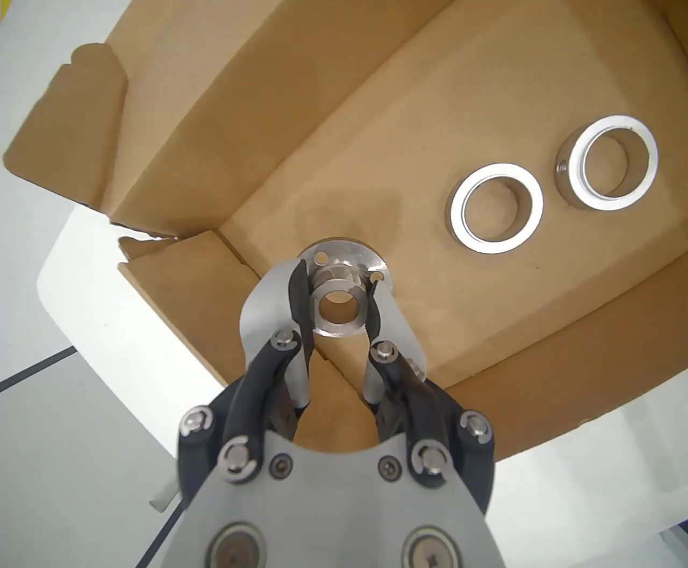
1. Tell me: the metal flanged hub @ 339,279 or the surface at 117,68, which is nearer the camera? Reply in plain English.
The metal flanged hub @ 339,279 and the surface at 117,68 differ in depth, and the closer of them is the metal flanged hub @ 339,279.
